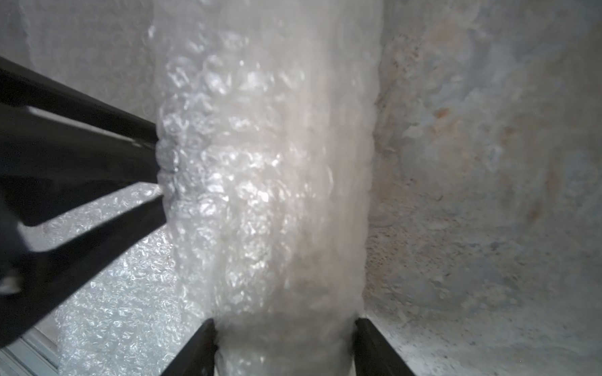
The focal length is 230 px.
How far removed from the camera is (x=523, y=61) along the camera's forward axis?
99mm

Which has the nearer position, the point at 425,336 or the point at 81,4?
the point at 425,336

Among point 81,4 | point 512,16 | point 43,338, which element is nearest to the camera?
point 512,16

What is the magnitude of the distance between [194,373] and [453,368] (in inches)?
4.79

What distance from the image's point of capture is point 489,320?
10.9cm

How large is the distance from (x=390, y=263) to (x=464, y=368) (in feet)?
0.190

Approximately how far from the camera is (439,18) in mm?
104

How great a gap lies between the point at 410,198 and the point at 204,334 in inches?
4.04

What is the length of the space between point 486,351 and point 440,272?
1.57 inches

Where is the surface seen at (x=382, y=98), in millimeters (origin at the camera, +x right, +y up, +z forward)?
(37, 39, 111)

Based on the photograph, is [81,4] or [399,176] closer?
[399,176]

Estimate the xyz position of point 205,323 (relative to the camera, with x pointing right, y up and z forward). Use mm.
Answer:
(-37, -48, 83)

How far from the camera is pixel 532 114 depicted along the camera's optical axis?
0.100 m

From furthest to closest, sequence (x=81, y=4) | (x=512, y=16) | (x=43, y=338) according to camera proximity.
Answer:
(x=43, y=338), (x=81, y=4), (x=512, y=16)

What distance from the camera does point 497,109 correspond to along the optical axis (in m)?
0.102

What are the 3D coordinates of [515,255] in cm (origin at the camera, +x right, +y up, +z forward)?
(9.3, -2.8, 10.5)

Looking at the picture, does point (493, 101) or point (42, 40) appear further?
point (42, 40)

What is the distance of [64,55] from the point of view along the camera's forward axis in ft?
0.505

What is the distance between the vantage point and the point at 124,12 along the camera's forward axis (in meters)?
0.140

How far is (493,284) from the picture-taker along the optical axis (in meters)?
0.107

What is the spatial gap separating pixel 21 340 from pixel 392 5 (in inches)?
15.31

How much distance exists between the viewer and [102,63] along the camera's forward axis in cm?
14.7
